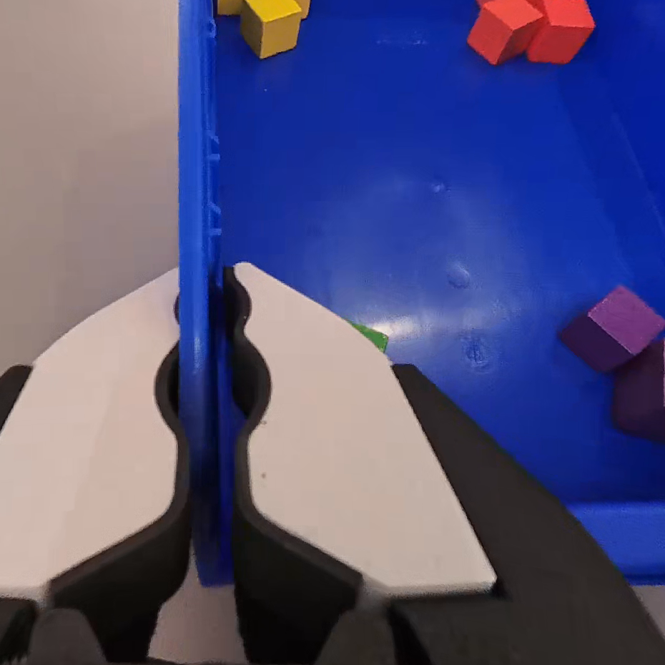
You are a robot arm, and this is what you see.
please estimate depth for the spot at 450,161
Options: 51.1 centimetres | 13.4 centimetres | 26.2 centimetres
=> 26.2 centimetres
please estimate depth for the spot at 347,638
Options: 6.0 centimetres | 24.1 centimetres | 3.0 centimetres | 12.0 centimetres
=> 6.0 centimetres
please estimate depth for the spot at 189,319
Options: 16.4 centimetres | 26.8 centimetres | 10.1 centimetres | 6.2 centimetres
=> 10.1 centimetres
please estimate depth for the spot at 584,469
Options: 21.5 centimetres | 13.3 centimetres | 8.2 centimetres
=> 21.5 centimetres
